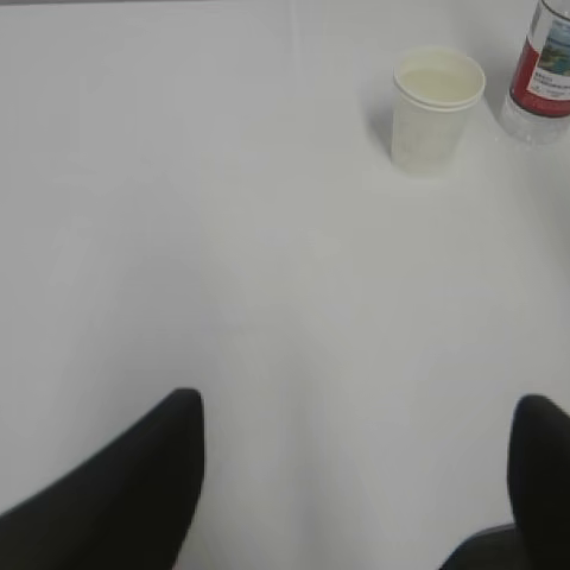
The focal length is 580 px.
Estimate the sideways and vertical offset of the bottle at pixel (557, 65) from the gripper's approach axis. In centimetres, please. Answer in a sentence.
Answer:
Aligning the claw with the bottle at pixel (557, 65) in the gripper's frame takes 16 centimetres to the right and 5 centimetres up.
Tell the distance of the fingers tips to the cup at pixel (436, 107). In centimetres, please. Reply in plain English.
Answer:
Straight-line range from the fingertips to the cup at pixel (436, 107): 35 centimetres.
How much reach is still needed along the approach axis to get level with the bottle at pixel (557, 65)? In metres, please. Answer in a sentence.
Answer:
The along-axis distance from the fingertips to the bottle at pixel (557, 65) works out to 0.39 metres.
